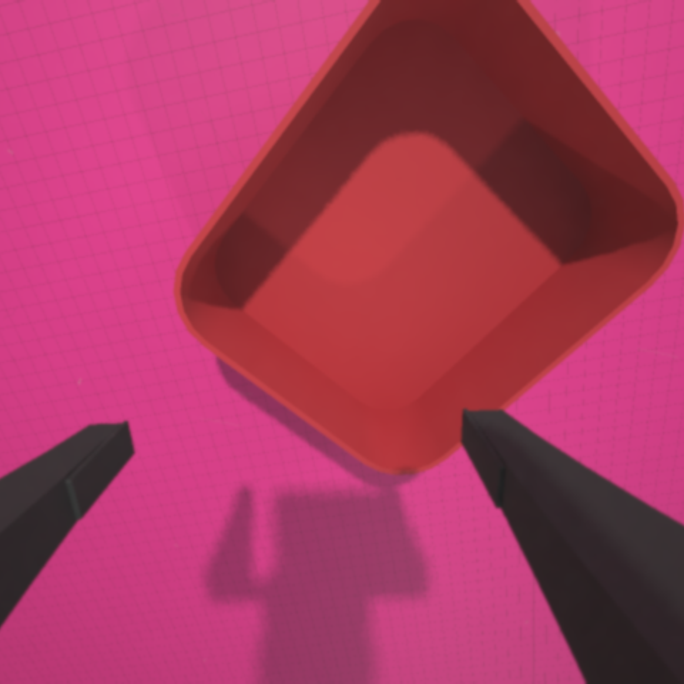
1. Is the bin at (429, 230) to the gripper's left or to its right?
right
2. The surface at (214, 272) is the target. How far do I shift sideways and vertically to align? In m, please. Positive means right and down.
[-0.052, -0.015]
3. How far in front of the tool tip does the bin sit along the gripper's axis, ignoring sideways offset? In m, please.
0.134
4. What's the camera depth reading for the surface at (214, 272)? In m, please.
0.213
